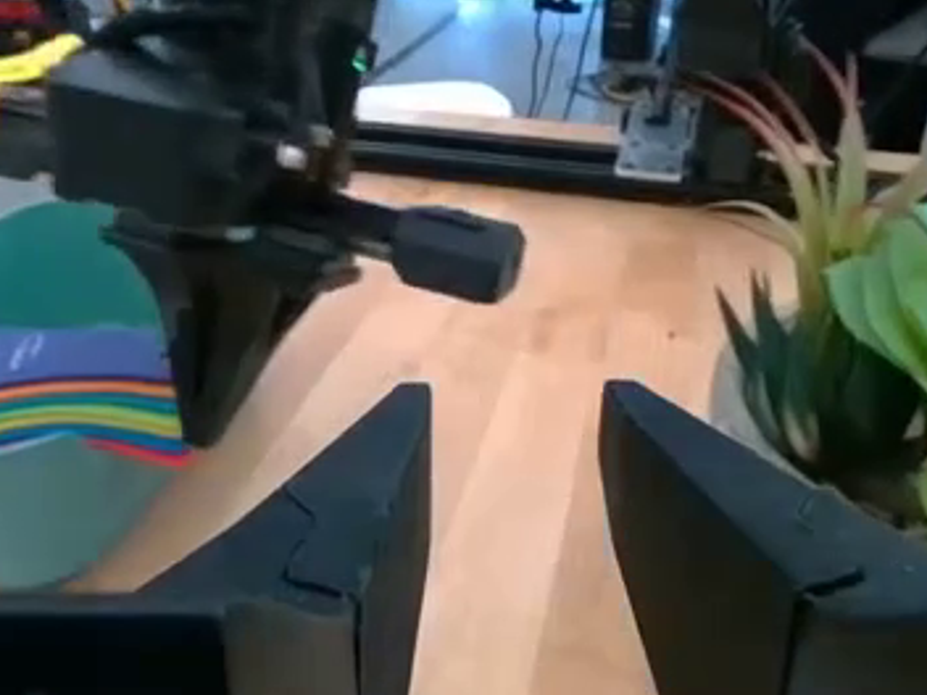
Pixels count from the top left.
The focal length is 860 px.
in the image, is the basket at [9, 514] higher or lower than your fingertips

lower

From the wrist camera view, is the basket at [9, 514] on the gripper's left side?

yes

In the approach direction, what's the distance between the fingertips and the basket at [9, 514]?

around 15.5 centimeters

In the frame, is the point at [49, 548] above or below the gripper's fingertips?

below

